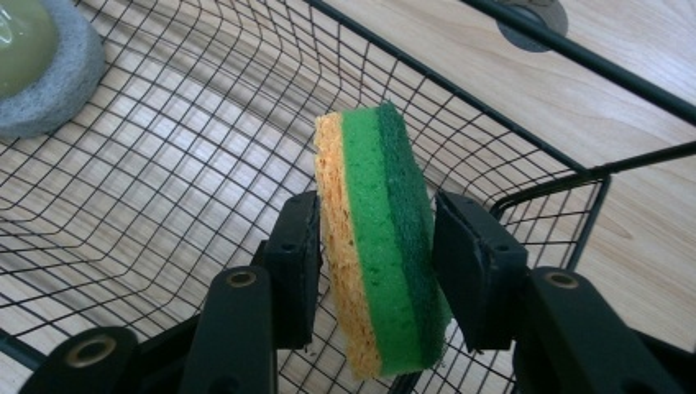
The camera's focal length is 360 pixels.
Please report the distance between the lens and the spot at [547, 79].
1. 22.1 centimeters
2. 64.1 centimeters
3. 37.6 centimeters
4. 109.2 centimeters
1
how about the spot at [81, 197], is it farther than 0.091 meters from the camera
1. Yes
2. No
1
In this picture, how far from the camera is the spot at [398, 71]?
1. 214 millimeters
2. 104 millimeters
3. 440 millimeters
1
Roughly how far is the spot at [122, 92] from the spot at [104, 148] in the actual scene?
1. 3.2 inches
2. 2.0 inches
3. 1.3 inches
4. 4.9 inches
3
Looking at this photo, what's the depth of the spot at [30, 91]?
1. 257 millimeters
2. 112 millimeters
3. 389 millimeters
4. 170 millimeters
4
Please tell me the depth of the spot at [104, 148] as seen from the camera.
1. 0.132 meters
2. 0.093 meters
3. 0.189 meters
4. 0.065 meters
3
